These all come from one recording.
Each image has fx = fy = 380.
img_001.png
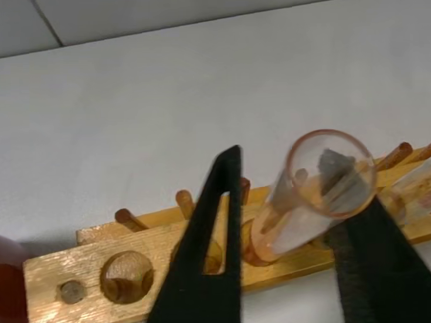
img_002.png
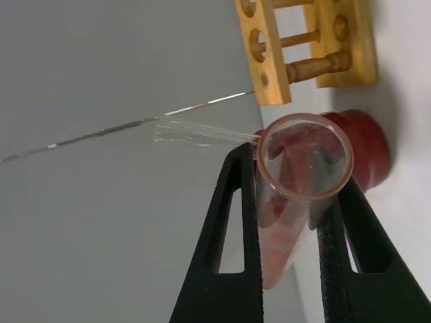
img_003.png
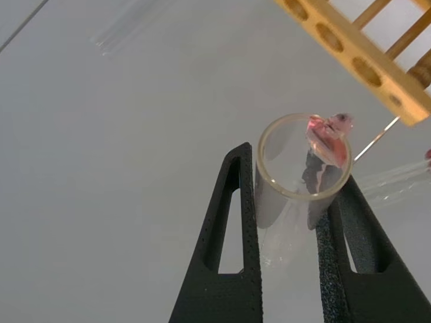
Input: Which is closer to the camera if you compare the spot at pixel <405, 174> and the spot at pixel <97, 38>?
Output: The spot at pixel <405, 174>
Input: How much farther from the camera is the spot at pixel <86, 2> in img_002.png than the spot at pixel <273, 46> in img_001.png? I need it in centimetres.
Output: 8.2 centimeters
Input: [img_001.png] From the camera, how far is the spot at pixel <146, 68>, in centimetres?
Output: 31.8 centimeters
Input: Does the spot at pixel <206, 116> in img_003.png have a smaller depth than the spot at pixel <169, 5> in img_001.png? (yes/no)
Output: No
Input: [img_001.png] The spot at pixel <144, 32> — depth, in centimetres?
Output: 33.3 centimeters
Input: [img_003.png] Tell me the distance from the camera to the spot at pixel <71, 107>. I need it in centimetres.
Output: 46.3 centimeters
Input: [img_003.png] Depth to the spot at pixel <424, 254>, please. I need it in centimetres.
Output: 39.2 centimeters
